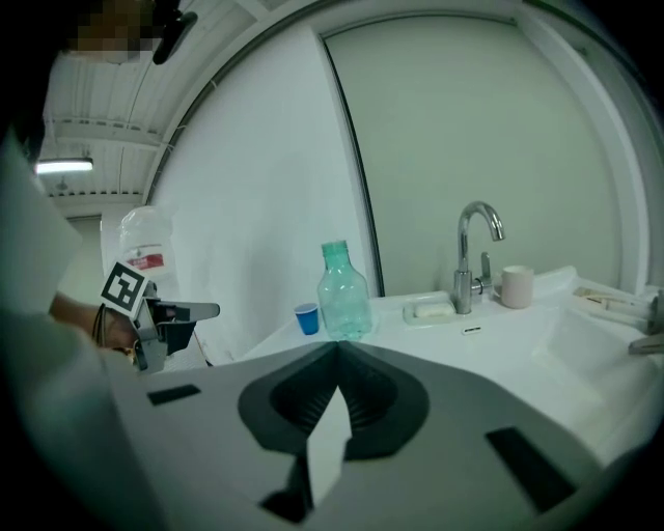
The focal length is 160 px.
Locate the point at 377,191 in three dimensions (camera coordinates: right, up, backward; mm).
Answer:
(163, 276, -552)

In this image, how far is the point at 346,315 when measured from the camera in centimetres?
36.5

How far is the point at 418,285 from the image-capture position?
1.766ft

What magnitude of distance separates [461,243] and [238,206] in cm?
87.3

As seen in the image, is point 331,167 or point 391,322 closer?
point 391,322

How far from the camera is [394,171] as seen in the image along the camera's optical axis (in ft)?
1.698

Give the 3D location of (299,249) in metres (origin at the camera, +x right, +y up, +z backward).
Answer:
(-0.127, 0.052, -0.558)

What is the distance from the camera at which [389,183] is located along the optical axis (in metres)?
0.531

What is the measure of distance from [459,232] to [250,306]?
87.7 cm

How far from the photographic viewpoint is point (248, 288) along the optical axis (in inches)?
27.83

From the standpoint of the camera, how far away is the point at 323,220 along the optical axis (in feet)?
1.652

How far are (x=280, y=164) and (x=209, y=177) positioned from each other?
2.151 ft

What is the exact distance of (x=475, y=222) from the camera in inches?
17.11

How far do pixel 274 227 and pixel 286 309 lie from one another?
0.341m

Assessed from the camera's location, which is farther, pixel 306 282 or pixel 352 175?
pixel 306 282

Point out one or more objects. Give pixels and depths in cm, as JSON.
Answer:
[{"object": "cup", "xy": [306, 318], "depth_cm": 42.5}, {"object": "bottle", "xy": [344, 295], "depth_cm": 36.9}]

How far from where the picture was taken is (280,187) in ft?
1.818

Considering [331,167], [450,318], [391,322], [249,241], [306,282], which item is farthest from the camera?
[249,241]
